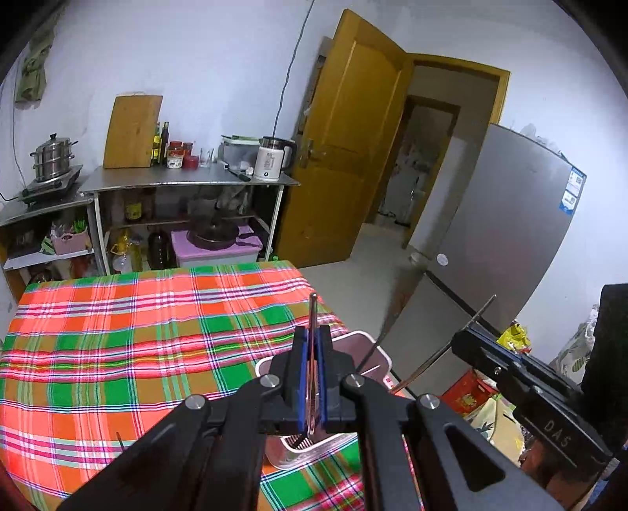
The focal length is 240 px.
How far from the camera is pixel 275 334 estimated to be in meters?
0.420

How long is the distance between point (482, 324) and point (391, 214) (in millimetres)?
3027

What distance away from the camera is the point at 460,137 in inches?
78.93

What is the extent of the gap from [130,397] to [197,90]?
1.521 metres

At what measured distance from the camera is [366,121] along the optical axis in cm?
141.6

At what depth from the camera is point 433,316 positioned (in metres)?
1.029

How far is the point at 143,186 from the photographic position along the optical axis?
829 millimetres

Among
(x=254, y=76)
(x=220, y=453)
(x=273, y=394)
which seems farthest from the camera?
(x=254, y=76)

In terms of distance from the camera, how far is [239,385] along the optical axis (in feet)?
1.044

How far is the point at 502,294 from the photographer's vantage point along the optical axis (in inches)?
29.55

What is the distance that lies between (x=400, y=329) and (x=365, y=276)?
3.029ft

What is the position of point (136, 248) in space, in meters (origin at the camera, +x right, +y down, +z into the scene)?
(-1.083, -0.136, 1.218)

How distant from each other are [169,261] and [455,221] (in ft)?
5.353

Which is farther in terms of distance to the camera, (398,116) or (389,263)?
(389,263)

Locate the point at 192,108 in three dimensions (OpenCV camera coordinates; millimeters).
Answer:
(-697, -958, 1072)

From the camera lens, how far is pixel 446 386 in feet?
3.293

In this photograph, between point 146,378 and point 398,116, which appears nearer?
point 146,378
